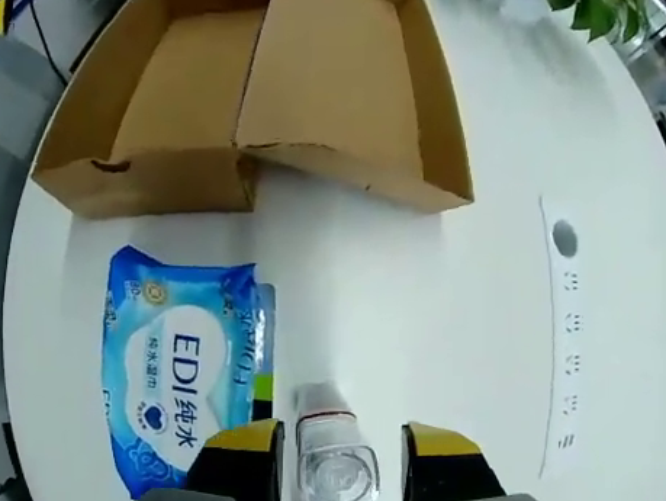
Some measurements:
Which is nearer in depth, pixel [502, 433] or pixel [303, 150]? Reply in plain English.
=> From the camera's viewpoint, the closer of pixel [502, 433] and pixel [303, 150] is pixel [303, 150].
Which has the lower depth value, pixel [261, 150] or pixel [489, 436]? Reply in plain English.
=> Comparing pixel [261, 150] with pixel [489, 436], the nearer to the camera is pixel [261, 150].
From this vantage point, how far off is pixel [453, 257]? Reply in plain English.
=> Pixel [453, 257] appears at a camera distance of 23.5 centimeters.
